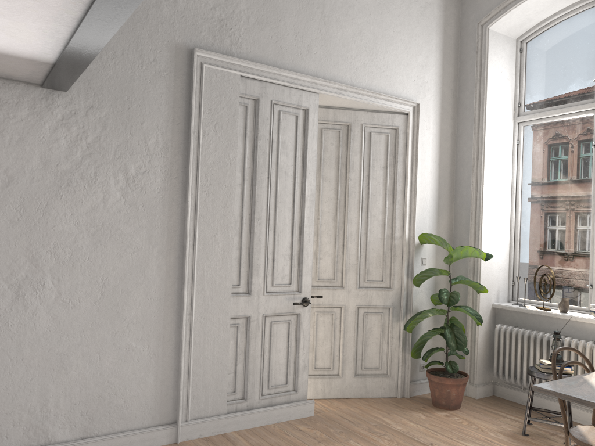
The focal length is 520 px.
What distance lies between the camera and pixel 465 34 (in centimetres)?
546

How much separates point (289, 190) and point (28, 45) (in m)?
2.30

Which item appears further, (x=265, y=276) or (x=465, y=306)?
(x=465, y=306)

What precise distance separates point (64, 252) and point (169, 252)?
708 mm

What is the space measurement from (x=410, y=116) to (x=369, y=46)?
2.61ft

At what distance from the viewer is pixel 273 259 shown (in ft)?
14.2

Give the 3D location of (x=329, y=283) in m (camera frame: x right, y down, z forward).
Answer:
(0.31, 0.54, 4.99)

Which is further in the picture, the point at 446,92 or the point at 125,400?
the point at 446,92

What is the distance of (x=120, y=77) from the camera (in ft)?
11.7

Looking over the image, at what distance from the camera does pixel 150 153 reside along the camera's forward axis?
12.1 ft

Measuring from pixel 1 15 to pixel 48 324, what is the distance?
76.5 inches

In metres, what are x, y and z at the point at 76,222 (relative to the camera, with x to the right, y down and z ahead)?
(-1.47, -0.03, 3.43)

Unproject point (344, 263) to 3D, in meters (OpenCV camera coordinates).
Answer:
(0.45, 0.35, 5.00)

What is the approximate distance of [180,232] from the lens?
3.83 meters

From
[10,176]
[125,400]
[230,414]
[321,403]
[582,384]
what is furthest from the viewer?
[321,403]

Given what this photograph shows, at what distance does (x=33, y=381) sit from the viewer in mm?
3300

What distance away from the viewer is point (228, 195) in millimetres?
4038

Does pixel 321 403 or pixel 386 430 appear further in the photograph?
pixel 321 403

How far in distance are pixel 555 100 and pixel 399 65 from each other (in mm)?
1607

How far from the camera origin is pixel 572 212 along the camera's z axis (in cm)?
494

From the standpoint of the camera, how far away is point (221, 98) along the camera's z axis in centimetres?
400

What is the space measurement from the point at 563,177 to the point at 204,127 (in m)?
3.49

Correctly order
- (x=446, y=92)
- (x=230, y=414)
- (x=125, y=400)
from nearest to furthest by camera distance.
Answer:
(x=125, y=400) < (x=230, y=414) < (x=446, y=92)
